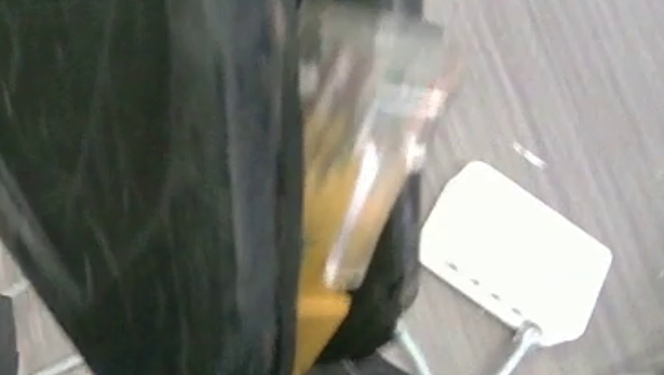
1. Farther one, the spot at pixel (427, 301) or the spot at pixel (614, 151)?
The farther one is the spot at pixel (614, 151).
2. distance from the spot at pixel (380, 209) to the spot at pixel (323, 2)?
~0.7 inches
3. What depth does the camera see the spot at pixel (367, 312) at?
The camera is 2.7 inches from the spot at pixel (367, 312).
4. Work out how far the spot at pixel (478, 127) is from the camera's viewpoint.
The spot at pixel (478, 127) sits about 21.3 inches away.
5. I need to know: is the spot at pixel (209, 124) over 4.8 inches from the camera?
no
